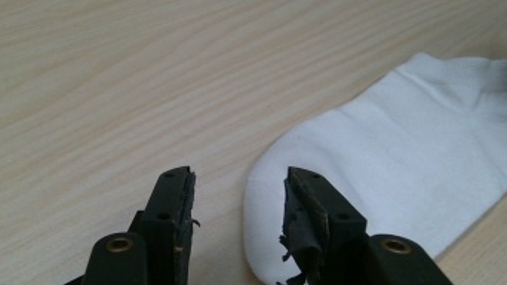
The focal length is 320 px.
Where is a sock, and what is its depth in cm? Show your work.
Location: (418, 149)
Endpoints: (349, 103), (438, 252)
Size in the image = √((438 − 349)² + (252 − 103)²) = 174 px
Actual size ≈ 8.7 cm
Depth = focal length × actual size ÷ size in the image = 320 × 8.7 ÷ 174 = 16.0 cm
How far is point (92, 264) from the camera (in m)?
0.066
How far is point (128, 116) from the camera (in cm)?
16.4
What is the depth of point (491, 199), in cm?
15.3
